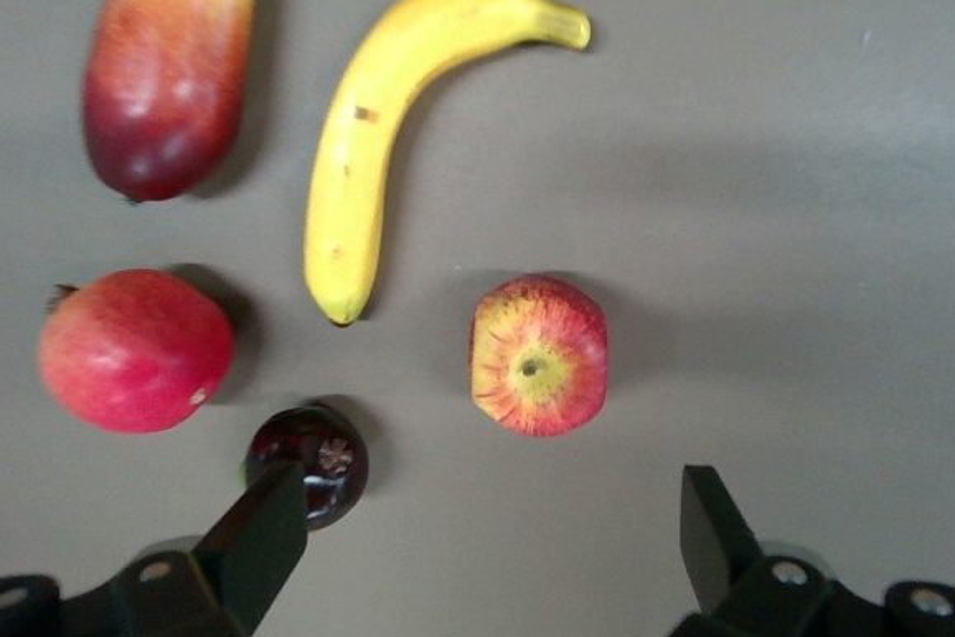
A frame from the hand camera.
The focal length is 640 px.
Input: How much approach distance remains between the fingertips and the small round red-and-yellow streaked apple at (540,334) in centimeters? Tell me briefly.
Output: Around 11.4 cm forward.
Input: How much approach distance remains between the fingertips and the curved yellow banana in centimeters? Tell me briefly.
Output: Around 13.4 cm forward.
Input: How much approach distance remains between the fingertips and the plain pinkish-red round fruit at (137,349) in centimeters? Tell me briefly.
Output: Around 12.0 cm forward.
